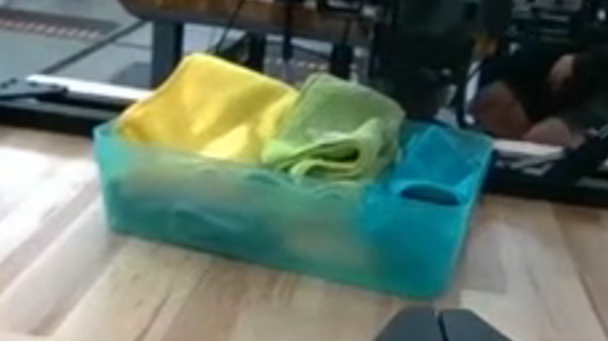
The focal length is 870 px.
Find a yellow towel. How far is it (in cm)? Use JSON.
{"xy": [214, 110], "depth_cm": 64.7}
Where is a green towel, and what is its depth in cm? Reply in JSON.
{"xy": [332, 142], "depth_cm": 59.1}
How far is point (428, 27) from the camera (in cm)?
59.9
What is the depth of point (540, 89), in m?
0.740
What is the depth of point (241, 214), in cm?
56.3
